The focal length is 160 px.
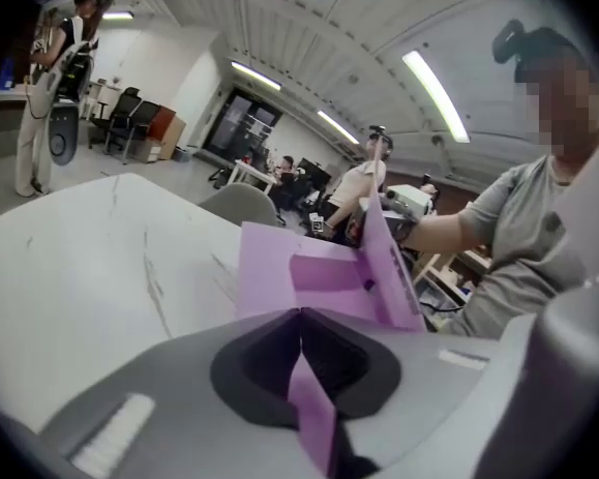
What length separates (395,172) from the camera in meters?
3.546

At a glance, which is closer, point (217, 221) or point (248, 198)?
point (217, 221)

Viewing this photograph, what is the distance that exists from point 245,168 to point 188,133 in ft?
9.772

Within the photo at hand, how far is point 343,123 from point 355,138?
0.518 metres

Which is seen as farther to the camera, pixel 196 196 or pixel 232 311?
pixel 196 196

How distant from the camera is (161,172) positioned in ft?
6.337

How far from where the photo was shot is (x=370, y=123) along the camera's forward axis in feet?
9.111

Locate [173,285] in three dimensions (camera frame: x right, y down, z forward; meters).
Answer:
(-0.165, 0.061, 0.167)

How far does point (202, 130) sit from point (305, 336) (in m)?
5.736

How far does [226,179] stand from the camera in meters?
2.735

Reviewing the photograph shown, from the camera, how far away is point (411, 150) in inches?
107.47

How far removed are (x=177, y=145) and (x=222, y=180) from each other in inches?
70.72

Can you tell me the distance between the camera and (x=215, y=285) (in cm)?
21.1

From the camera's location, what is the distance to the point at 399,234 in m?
0.281

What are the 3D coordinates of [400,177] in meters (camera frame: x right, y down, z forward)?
(2.562, -1.541, 3.370)

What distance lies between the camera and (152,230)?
0.678ft

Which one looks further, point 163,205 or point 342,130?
point 342,130

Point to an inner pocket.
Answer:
(322, 273)
